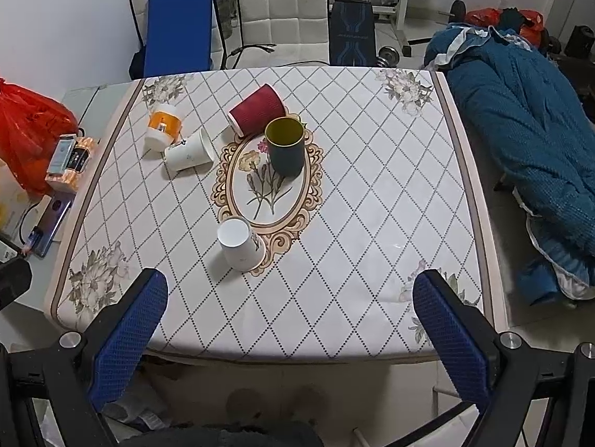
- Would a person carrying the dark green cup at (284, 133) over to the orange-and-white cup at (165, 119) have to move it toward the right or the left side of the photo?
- left
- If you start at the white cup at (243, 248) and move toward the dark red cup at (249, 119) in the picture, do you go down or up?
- up
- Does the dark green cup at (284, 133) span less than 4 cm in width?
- no
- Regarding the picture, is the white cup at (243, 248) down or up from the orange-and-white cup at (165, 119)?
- down
